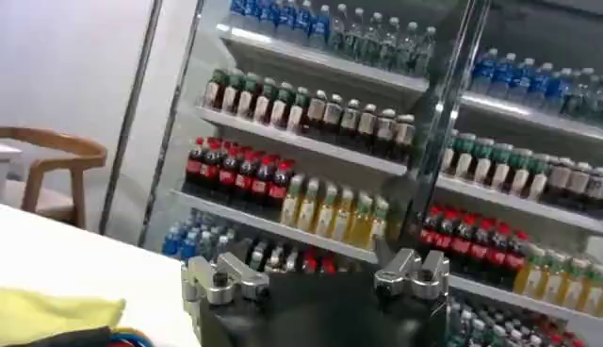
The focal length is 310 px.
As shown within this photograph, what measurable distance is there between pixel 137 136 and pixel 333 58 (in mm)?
1326

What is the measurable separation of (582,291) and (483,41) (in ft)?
3.48

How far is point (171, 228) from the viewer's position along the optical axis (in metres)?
1.31

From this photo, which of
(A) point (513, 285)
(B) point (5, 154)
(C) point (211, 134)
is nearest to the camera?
(B) point (5, 154)

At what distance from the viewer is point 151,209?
1.20 meters

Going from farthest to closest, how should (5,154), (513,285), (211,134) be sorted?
(211,134) → (513,285) → (5,154)

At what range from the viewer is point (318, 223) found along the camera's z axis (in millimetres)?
1241

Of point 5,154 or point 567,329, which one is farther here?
point 567,329

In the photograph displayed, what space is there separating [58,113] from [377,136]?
1987mm

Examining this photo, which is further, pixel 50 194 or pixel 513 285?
pixel 50 194

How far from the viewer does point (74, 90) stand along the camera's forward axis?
6.331 ft

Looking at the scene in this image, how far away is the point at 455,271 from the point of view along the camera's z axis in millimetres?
1220

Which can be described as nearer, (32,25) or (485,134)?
(485,134)

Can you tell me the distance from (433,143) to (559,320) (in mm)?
1053

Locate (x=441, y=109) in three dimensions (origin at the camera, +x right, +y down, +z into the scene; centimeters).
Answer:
(46.8, -23.8, 106.6)

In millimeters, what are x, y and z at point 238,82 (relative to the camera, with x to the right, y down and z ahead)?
(-272, -398, 1280)

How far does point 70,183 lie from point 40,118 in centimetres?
45.6

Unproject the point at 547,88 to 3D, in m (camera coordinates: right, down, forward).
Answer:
(0.943, -0.354, 1.197)

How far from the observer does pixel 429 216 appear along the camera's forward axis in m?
1.23

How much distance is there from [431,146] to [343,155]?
12.73 inches

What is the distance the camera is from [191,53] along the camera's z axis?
3.841ft

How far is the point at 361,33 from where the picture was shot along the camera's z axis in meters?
1.23

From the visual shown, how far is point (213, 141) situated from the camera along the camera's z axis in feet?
4.60
